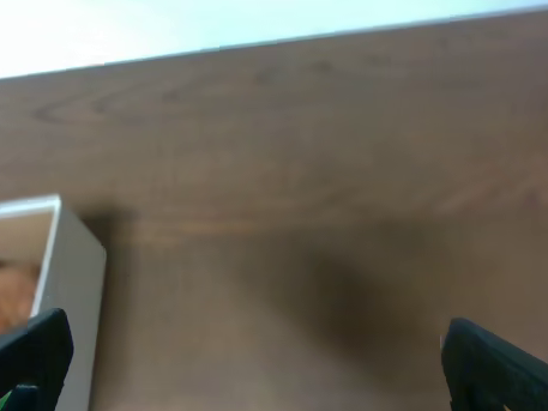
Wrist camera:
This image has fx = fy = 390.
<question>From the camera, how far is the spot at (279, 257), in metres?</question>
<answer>0.397 m, roughly.</answer>
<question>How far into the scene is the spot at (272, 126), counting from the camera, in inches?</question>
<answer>About 20.0 in.</answer>
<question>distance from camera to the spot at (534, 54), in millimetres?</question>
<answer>Its depth is about 553 mm.</answer>
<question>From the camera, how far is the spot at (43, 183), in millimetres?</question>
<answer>That's 476 mm.</answer>
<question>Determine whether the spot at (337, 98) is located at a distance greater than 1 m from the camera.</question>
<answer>no</answer>
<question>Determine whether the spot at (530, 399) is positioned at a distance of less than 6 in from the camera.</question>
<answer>yes</answer>
